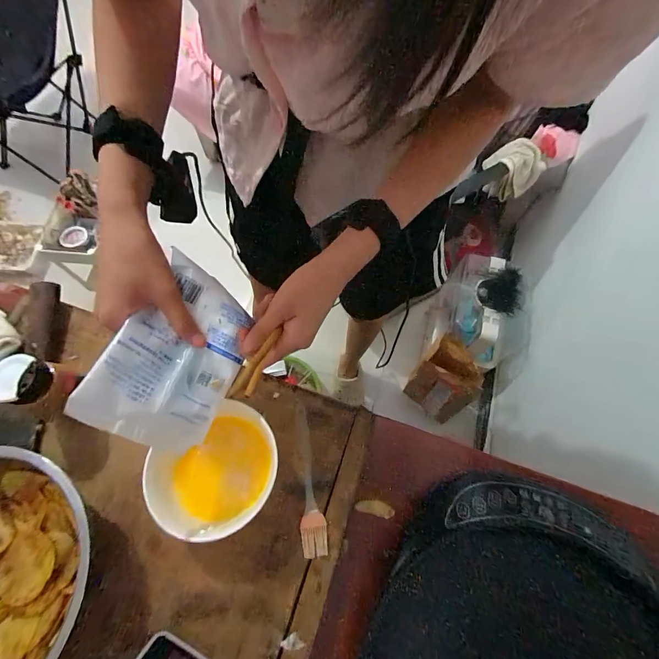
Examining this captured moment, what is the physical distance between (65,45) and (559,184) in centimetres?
201.8

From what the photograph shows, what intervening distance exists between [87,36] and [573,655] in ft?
7.52

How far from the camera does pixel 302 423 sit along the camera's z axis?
15.92 inches

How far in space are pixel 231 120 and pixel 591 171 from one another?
3.468 feet

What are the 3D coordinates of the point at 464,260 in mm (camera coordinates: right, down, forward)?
(426, -218, 1050)

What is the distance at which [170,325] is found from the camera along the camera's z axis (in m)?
0.29

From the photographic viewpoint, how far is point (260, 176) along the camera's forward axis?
44.7 centimetres

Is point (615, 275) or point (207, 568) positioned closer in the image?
point (207, 568)

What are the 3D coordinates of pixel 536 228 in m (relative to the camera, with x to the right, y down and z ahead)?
(0.721, -0.354, 1.163)

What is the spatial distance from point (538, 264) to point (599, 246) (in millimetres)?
263

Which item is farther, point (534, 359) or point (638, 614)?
point (534, 359)

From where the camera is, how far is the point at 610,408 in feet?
2.07

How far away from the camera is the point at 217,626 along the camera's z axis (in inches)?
12.76

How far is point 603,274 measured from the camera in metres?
0.77

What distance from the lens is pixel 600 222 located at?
83.6 cm

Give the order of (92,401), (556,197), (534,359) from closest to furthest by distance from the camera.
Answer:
(92,401)
(534,359)
(556,197)

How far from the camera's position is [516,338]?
3.484ft

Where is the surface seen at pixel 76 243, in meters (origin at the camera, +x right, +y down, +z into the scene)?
(-0.851, -0.287, 1.119)

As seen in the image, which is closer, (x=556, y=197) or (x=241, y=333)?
(x=241, y=333)

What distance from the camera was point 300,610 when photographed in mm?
329

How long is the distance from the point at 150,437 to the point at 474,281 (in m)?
0.99

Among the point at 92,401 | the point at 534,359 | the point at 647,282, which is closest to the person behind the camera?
the point at 92,401
